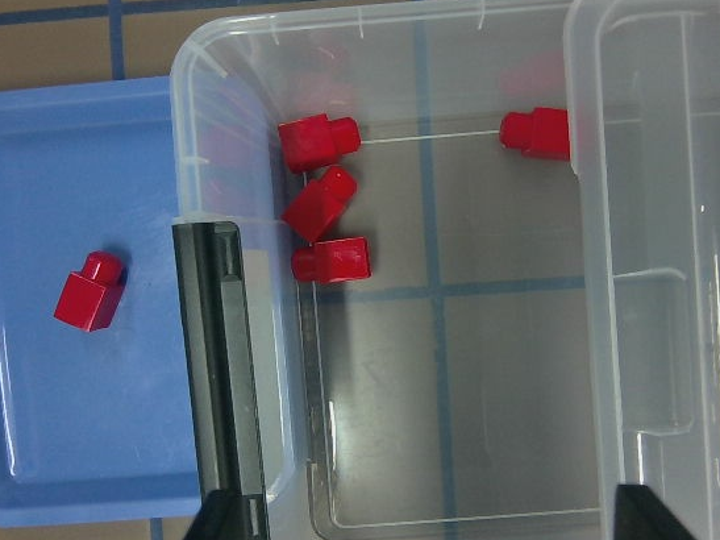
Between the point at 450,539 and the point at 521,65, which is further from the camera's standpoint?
the point at 450,539

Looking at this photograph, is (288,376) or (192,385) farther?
(288,376)

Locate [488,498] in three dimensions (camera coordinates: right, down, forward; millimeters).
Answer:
(103, 183, 483)

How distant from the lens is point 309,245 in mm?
463

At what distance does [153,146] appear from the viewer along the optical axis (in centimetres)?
48.6

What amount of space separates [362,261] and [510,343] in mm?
137

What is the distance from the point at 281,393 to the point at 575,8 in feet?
0.969

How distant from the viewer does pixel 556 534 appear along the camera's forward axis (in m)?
0.481

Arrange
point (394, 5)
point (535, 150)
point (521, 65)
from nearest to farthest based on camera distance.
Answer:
point (394, 5), point (521, 65), point (535, 150)

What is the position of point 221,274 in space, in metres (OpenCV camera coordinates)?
(-0.070, 0.002, 0.310)

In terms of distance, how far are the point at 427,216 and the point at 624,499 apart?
1.161 feet

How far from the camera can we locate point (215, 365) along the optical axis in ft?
1.002

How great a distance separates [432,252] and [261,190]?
14.5 cm

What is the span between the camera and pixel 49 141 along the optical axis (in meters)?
0.490

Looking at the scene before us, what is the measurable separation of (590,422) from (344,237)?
0.244 meters

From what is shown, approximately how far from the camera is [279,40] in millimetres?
321

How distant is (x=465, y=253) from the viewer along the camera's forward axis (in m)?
0.477

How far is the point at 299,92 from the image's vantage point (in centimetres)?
40.0

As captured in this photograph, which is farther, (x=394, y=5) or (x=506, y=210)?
(x=506, y=210)

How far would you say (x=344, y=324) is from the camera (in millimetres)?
484

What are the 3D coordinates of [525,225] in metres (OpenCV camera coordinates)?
(0.130, -0.035, 0.473)

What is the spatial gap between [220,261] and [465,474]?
0.287 m

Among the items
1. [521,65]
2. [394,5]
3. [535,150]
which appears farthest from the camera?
[535,150]
